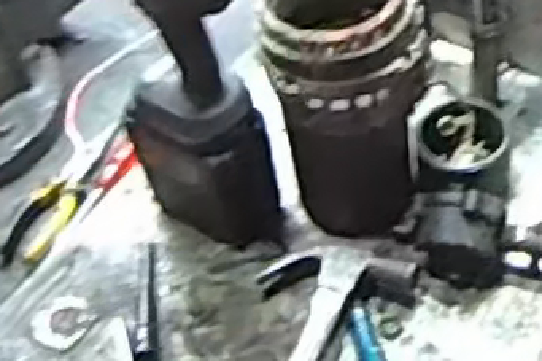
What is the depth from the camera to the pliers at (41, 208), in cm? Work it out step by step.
Edges: (85, 165), (13, 264)
Actual size across the line of sight ~ 12.0 cm
Size in the image = sqrt((85 - 13)**2 + (264 - 165)**2) = 122 px
Focal length ~ 1030 px
Depth = focal length * actual size / size in the image = 1030 * 12.0 / 122 = 101.3 cm
